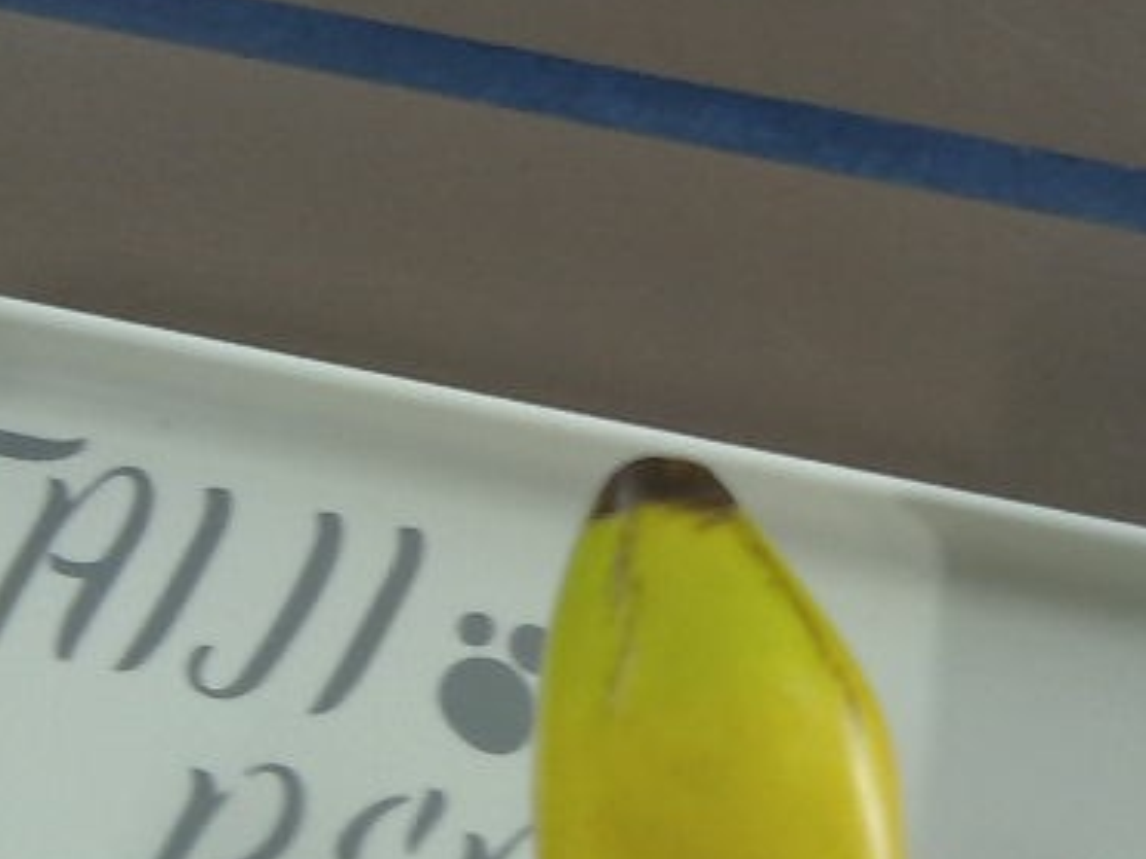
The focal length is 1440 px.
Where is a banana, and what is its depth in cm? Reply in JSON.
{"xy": [715, 767], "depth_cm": 12.3}
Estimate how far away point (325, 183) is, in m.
0.218
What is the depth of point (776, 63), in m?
0.218
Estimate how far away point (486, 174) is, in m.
0.217
